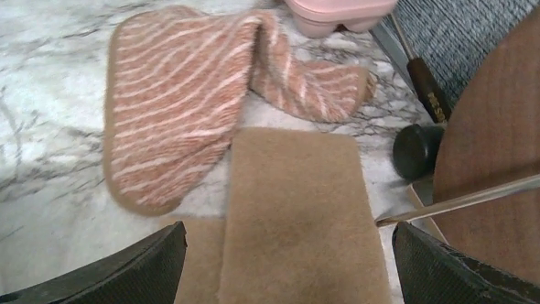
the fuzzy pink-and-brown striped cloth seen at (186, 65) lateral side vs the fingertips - Left
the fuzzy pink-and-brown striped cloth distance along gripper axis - 0.157 m
